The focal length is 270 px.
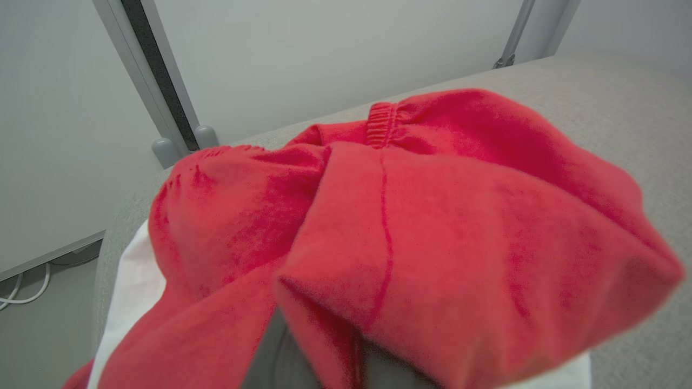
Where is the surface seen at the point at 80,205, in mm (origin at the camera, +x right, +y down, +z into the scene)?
(-512, 25, 489)

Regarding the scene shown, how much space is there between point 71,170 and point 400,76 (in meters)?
0.771

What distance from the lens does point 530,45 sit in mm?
952

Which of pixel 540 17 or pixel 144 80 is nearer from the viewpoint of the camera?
pixel 144 80

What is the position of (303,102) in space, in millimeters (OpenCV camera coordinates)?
(-99, -219, 637)

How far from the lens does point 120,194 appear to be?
1.719ft

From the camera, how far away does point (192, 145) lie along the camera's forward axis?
0.554 metres

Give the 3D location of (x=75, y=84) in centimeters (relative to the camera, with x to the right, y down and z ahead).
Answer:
(-41.3, -16.8, 38.2)

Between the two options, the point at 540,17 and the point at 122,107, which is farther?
the point at 540,17

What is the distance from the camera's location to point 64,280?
0.547 meters

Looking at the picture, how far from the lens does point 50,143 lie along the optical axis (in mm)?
406

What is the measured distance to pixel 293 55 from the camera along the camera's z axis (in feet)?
1.802

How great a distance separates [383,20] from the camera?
0.601 meters

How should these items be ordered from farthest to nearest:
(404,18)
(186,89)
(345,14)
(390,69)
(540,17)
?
(540,17) > (390,69) > (404,18) > (345,14) > (186,89)

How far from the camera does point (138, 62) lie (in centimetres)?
41.6

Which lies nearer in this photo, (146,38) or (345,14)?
(146,38)

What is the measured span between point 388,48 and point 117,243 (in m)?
0.676

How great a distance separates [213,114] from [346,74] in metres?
0.324

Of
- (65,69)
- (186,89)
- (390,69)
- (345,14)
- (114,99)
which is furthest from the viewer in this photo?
(390,69)

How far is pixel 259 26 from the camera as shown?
18.81 inches

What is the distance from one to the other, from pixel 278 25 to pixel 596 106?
53.6 cm

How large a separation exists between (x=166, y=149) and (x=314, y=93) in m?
0.342

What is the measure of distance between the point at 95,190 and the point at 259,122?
0.345 m
